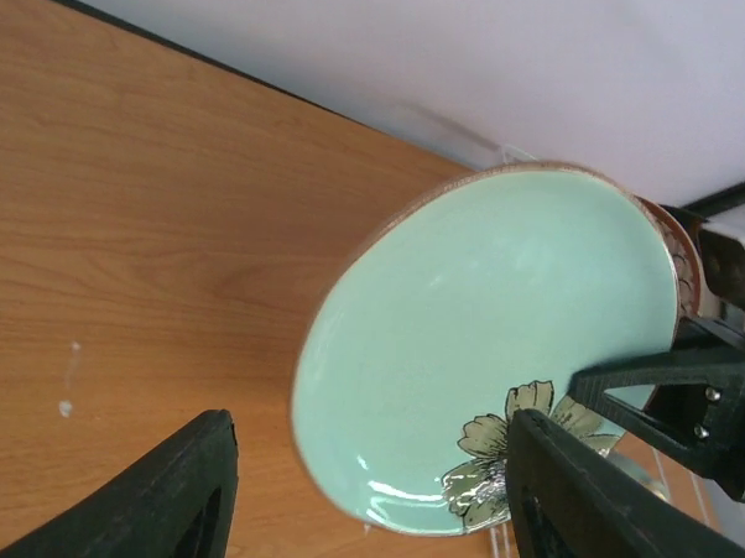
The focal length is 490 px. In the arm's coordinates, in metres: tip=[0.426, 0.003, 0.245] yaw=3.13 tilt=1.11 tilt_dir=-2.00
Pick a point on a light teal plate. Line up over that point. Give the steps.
Light teal plate: at (530, 274)
Spot straight below the gripper: (88, 502)
Offset right in the picture ≈ 0.113 m
Offset up in the picture ≈ 0.087 m
Picture right, in the arm's axes = (cos(yaw), sin(yaw)) = (cos(3.13), sin(3.13)) = (-1.000, 0.012)
Picture up, in the arm's axes = (-sin(yaw), cos(yaw)) = (-0.012, -1.000)
Move = offset right * picture right + offset up * picture up = 0.113 * (-1.000, 0.012) + 0.087 * (-0.012, -1.000) = (-0.114, -0.086) m
Goal = tip + move = (0.426, 0.003) + (-0.114, -0.086) = (0.312, -0.083) m
Distance to move = sqrt((-0.114)^2 + (-0.086)^2) = 0.143 m
Lined up before the move (within 0.02 m)? 0.143 >= 0.02, so no
